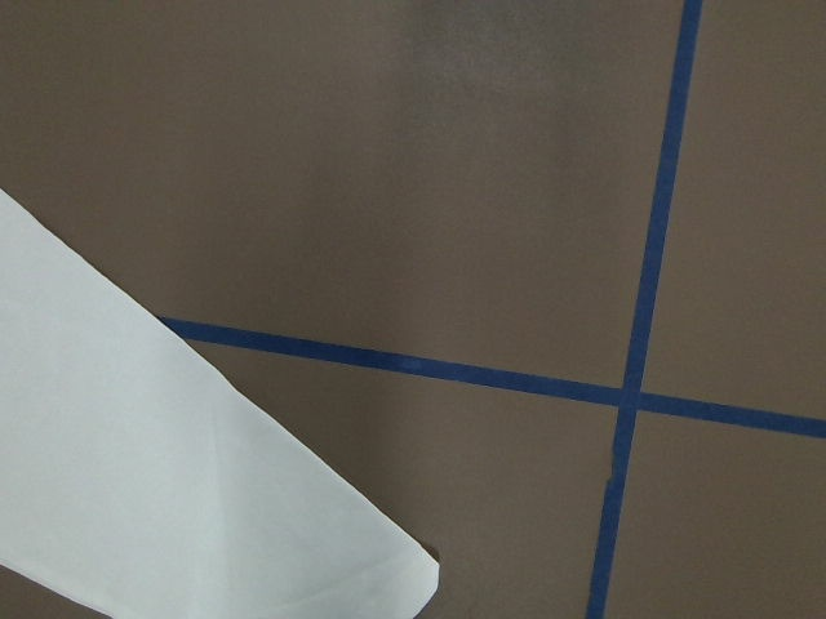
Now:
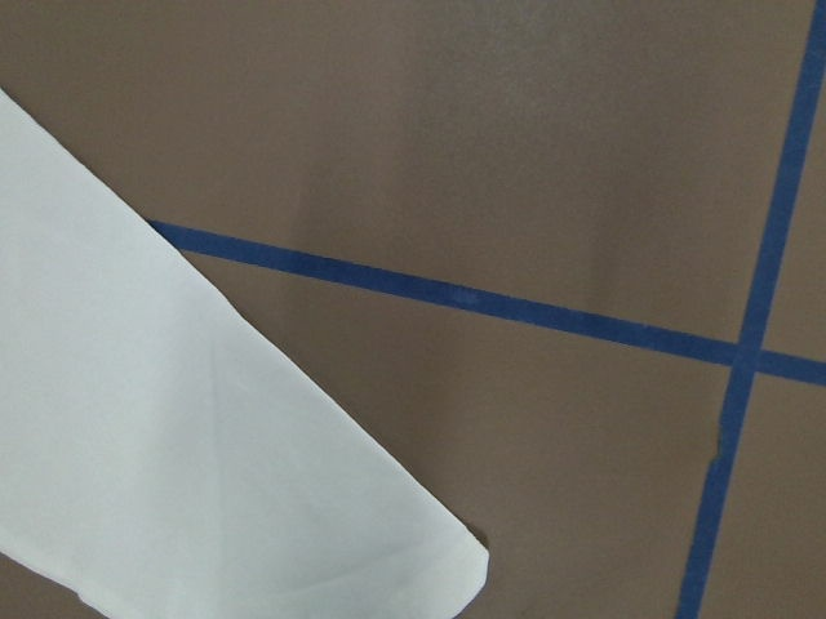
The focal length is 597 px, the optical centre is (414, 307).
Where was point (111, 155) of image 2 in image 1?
[125, 267]
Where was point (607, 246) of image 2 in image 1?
[517, 319]
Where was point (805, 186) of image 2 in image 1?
[666, 265]
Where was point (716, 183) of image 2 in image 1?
[598, 266]
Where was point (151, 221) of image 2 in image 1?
[161, 317]
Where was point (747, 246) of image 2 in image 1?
[625, 313]
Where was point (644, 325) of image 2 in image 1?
[550, 378]
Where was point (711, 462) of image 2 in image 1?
[608, 482]
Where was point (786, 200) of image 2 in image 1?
[652, 276]
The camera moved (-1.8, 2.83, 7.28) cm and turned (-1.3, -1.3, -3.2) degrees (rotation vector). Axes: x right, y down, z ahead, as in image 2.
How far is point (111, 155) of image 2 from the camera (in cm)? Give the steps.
In image 1: (125, 267)
Lens distortion: small
With the camera's turn undone = (125, 267) rotated by (1.3, 1.3, 3.2) degrees = (144, 238)
Shift in y = 238 - 155 = 83 px
Pixels from centre = 238 - 307 = -69 px
Depth = (focal length * move down - pixels from centre * move ahead) / shift = (597 * 2.83 - (-69) * 7.28) / 83 = (1689.51 - (-502.32)) / 83 = 2191.83 / 83 = 26.4 cm
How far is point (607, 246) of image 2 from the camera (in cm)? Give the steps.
In image 1: (517, 319)
Lens distortion: small
With the camera's turn undone = (517, 319) rotated by (1.3, 1.3, 3.2) degrees = (531, 312)
Shift in x = 531 - 607 = -76 px
Pixels from centre = 531 - 414 = 117 px
Depth = (focal length * move right - pixels from centre * move ahead) / shift = (597 * (-1.8) - 117 * 7.28) / (-76) = (-1074.6 - 851.76) / (-76) = -1926.36 / (-76) = 25.3 cm
